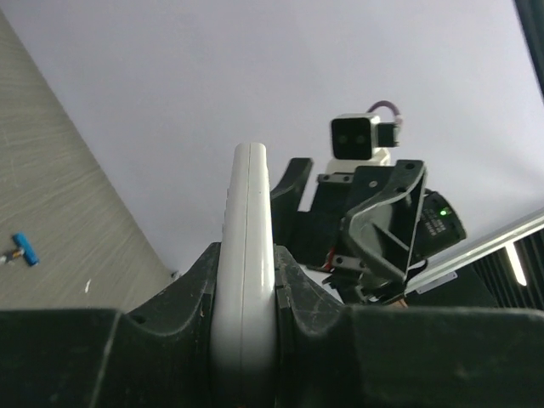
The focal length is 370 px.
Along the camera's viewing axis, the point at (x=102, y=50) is 71.8 cm out.
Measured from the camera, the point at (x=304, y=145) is 81.6 cm away.
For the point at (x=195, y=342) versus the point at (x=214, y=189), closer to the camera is the point at (x=195, y=342).
